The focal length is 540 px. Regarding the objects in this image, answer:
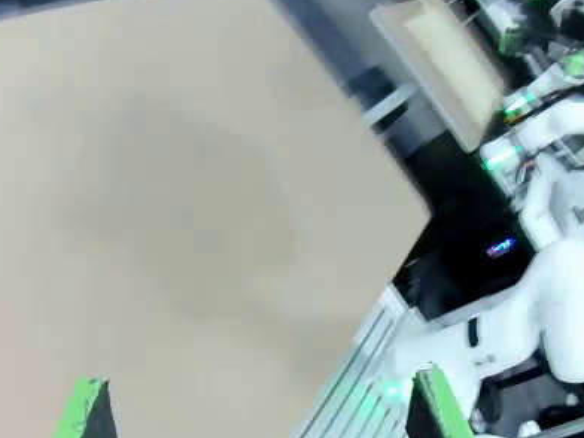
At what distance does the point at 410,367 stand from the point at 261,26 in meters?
0.682

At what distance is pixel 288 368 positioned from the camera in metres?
0.620

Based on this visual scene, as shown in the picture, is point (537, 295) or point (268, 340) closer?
point (268, 340)

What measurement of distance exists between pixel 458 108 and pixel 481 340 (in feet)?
3.800

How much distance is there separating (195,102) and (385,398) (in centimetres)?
60.8

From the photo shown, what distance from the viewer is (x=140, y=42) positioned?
0.700 metres

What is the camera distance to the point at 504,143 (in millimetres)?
1910

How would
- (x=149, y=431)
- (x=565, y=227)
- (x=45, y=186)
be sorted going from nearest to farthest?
1. (x=149, y=431)
2. (x=45, y=186)
3. (x=565, y=227)

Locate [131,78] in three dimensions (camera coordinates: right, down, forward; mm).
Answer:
(-203, -182, 657)

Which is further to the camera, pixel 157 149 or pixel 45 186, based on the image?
pixel 157 149

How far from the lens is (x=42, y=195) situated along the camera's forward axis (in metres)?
0.497

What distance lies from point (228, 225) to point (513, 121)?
6.390ft

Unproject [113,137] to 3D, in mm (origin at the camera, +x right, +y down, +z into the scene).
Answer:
(-204, -95, 596)

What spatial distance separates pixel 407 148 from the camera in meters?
2.503

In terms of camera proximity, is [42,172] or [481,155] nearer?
[42,172]

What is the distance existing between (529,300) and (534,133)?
113.7 cm

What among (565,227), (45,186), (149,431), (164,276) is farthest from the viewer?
(565,227)

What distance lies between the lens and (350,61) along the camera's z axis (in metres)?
3.369

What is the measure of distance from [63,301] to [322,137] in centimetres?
55.9

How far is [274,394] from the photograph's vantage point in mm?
587

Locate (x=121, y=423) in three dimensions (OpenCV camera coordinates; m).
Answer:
(-0.153, 0.184, 0.446)

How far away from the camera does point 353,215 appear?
34.10 inches

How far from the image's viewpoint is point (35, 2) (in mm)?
1327
